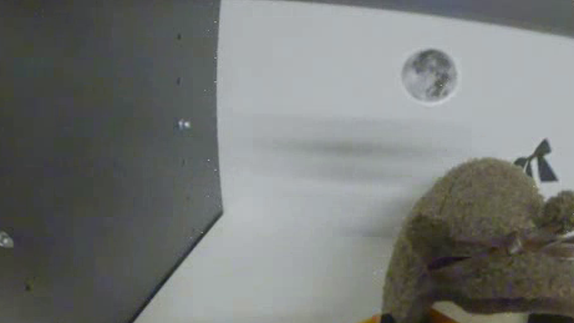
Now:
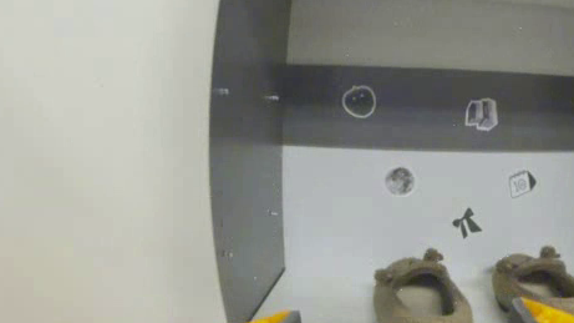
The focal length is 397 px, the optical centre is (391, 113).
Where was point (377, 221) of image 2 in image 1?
[385, 144]
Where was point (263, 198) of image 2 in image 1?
[153, 94]
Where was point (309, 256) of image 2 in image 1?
[261, 194]
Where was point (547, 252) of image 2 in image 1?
out of view
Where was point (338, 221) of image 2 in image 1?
[310, 140]
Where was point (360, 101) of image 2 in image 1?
out of view
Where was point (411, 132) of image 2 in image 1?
out of view
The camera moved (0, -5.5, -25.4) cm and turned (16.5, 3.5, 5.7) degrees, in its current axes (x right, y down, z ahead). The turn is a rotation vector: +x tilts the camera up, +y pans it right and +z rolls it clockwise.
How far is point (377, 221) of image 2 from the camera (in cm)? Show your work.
Match in image 1: (385, 144)
Lens distortion: too large to triangulate
Depth by eye ~ 53.7 cm
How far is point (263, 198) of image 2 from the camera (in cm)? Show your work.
Match in image 1: (153, 94)
Lens distortion: too large to triangulate
Depth by eye ~ 44.4 cm
